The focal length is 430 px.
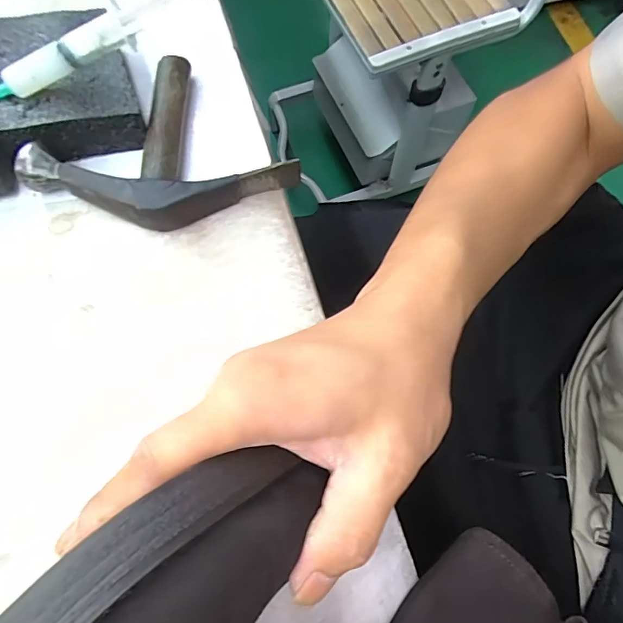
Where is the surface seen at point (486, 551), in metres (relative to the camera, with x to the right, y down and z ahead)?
(0.087, 0.120, 0.208)

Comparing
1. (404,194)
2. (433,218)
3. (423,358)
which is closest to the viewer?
(423,358)

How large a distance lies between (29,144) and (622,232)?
0.49 metres

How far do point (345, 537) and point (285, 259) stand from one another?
0.17 meters

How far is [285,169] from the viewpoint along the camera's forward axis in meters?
0.28

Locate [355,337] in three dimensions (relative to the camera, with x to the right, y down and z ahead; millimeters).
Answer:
(17, 10, 170)

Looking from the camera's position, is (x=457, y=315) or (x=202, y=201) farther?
(x=202, y=201)

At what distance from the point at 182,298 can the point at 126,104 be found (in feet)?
0.42

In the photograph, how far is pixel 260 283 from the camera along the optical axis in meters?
0.27

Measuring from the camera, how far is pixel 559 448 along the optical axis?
0.32m

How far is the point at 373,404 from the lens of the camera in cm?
15.5

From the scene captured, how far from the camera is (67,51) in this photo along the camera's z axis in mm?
261

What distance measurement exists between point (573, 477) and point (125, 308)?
1.099 feet

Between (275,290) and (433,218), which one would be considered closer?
(433,218)

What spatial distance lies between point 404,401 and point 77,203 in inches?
9.86

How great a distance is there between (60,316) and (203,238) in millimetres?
99

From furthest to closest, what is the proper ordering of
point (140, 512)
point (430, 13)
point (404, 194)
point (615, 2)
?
point (615, 2) > point (404, 194) > point (430, 13) > point (140, 512)

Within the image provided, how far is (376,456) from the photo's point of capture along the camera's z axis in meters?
0.15

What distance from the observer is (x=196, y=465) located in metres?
0.15

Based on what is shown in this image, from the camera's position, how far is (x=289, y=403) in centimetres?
15.0

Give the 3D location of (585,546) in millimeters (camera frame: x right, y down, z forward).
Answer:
(198, 170, 302)

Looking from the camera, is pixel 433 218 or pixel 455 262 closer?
pixel 455 262

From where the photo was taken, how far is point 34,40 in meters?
0.30
